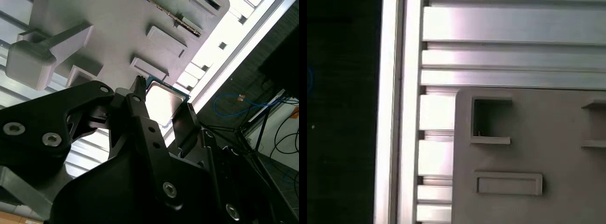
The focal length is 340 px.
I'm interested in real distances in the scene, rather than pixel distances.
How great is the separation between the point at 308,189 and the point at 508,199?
1.11m

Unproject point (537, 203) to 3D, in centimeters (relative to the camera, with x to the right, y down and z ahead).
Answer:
(6.9, 7.8, 28.2)

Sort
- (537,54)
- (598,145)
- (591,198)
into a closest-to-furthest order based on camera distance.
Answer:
(598,145), (591,198), (537,54)

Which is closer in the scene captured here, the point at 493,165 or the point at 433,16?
the point at 493,165

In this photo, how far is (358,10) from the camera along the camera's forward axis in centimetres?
126.5

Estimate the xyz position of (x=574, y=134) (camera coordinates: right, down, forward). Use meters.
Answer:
(0.101, 0.019, 0.282)

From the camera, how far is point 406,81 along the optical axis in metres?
0.31

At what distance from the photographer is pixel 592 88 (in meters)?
0.29

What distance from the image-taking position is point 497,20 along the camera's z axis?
1.003ft

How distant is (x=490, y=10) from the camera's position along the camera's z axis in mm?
307

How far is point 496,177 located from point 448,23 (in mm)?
142

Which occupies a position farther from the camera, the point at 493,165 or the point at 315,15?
the point at 315,15

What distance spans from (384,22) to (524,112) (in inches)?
5.87

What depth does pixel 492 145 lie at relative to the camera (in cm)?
29.0

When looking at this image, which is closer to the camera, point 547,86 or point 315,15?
point 547,86

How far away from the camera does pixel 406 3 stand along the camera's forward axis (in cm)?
31.9

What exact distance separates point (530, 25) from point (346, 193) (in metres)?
1.07

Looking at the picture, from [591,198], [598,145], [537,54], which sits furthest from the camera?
[537,54]

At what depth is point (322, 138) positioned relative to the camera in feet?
4.08

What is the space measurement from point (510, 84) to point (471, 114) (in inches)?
2.49

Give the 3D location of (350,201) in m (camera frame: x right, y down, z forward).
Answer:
(-0.361, 0.308, 1.208)

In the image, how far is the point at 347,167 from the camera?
48.08 inches

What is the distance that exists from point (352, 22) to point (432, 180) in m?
1.09
